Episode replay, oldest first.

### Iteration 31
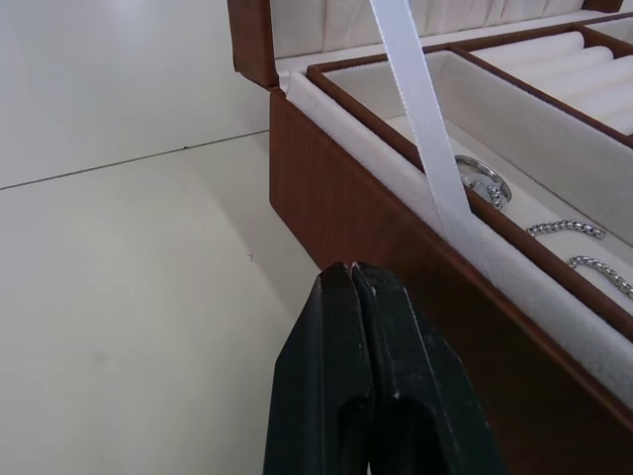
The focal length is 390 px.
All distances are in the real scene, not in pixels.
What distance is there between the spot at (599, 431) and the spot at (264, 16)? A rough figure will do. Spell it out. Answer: thirteen centimetres
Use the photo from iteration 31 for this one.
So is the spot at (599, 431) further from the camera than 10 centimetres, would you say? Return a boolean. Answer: false
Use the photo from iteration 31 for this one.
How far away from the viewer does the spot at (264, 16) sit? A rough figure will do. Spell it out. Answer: twelve centimetres

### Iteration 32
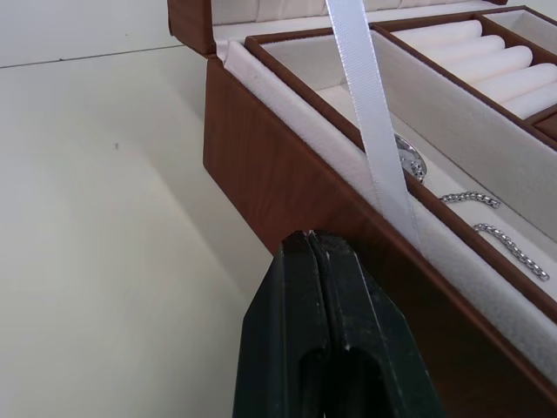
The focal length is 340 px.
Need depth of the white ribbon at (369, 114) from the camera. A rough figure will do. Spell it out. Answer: eight centimetres
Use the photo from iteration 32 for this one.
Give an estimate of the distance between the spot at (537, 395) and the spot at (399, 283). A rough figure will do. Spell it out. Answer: three centimetres
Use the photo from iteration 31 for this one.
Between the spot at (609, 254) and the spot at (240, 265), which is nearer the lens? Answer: the spot at (609, 254)
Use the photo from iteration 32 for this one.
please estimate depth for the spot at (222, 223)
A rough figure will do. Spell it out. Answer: fourteen centimetres
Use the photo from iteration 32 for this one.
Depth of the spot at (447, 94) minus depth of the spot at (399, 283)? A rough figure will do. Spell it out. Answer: four centimetres
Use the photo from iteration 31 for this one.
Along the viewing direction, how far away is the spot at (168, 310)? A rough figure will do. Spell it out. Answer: thirteen centimetres
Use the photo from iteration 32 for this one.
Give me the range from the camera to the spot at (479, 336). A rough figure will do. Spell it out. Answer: seven centimetres
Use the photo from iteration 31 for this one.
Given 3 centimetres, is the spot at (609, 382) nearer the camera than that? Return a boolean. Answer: false
